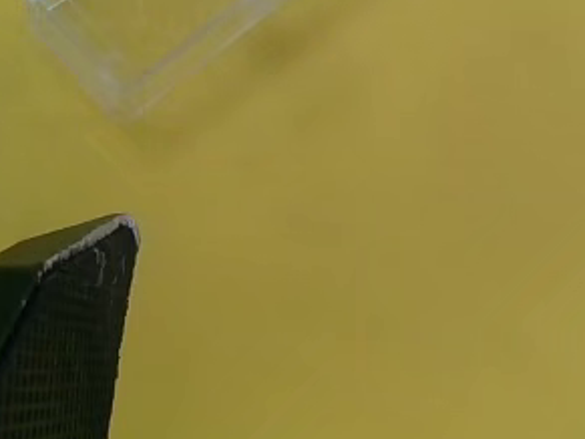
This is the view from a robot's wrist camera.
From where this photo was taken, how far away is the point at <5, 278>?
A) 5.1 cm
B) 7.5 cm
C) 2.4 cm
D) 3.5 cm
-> B) 7.5 cm
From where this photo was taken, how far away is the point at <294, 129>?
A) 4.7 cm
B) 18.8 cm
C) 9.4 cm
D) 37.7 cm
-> B) 18.8 cm
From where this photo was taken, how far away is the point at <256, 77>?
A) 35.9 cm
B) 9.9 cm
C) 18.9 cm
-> C) 18.9 cm
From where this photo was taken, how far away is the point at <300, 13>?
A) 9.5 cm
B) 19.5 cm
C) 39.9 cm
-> B) 19.5 cm
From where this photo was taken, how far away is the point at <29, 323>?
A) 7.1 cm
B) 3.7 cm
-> A) 7.1 cm
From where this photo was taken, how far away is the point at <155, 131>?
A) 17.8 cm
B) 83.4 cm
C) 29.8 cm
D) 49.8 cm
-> A) 17.8 cm
